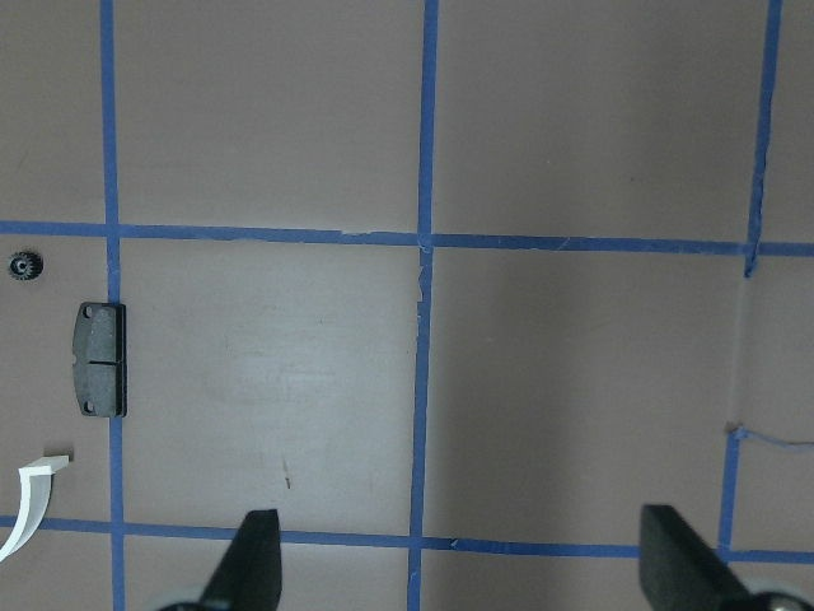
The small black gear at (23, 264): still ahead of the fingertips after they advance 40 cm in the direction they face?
No.
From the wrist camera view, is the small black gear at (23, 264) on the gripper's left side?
Yes.
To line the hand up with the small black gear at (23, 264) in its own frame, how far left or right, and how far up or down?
31.3 cm to the left / 5.7 cm up.
